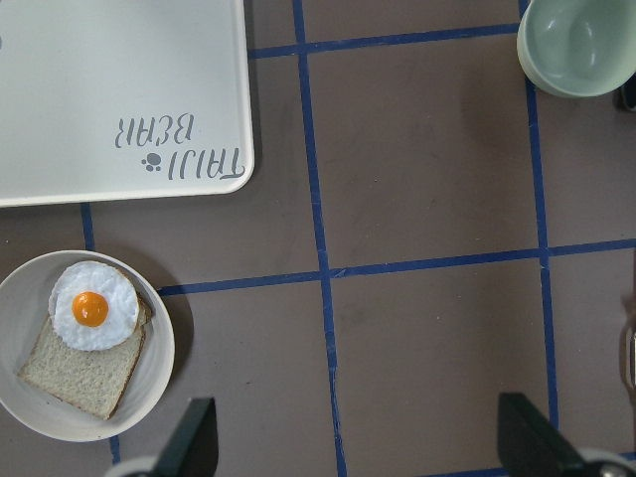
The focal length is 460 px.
Q1. how far ahead along the gripper direction is the plate at (25,290)
Tell me briefly.
A1. Roughly 0.32 metres.

Q2. The plate at (25,290) sideways from the fingers: how far? Tell me briefly.
A2. About 0.32 metres to the left.

